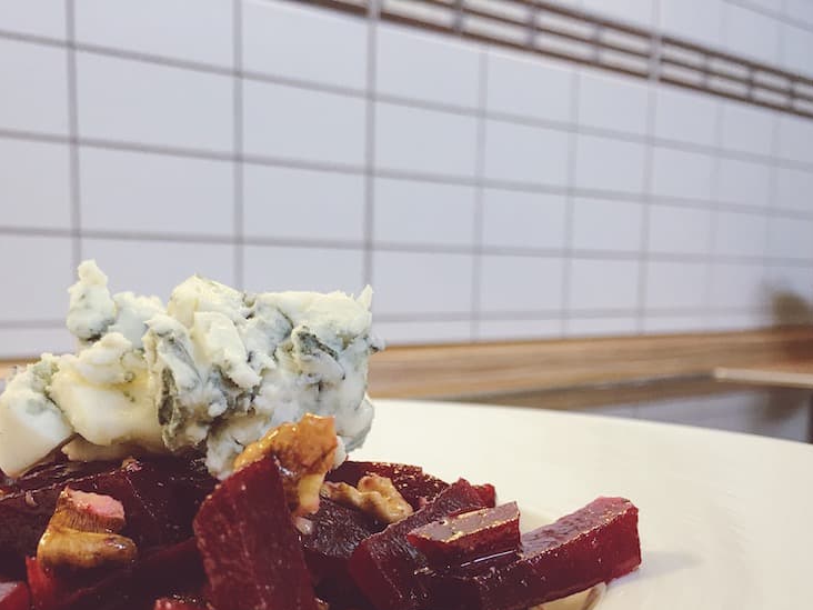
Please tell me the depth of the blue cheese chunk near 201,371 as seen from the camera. Looks like 20.0 centimeters.
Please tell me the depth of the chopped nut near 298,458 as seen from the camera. Looks like 19.3 centimeters.
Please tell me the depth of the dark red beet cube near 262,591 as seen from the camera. Looks like 17.1 centimeters.
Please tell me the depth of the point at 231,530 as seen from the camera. Looks like 17.2 centimeters.
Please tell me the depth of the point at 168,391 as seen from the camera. Looks like 19.9 centimeters.
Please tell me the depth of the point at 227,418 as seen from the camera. Looks like 20.3 centimeters.
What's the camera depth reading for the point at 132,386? Somewhere near 21.1 centimeters.
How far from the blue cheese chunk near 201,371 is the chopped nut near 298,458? Roughly 2.2 centimeters in a straight line.
